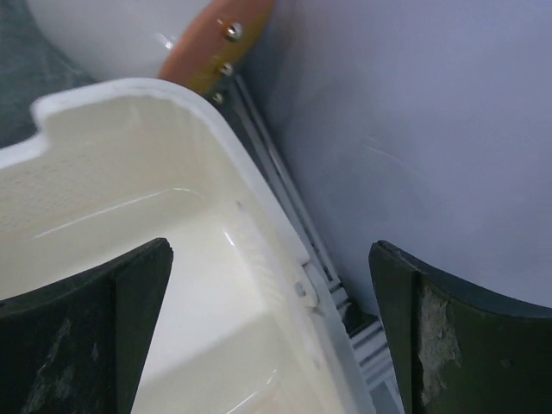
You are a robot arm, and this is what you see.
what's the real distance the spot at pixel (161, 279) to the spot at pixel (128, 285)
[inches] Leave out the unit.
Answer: 1.3
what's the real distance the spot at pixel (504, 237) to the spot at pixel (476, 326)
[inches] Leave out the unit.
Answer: 11.5
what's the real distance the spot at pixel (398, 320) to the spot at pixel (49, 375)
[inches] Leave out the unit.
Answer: 3.9
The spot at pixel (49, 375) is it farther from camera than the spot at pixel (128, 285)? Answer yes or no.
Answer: No.
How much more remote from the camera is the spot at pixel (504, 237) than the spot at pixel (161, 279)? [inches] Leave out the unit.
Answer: 6.9
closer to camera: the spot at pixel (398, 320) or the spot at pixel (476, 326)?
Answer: spot at pixel (476, 326)
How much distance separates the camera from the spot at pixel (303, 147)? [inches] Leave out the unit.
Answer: 21.6
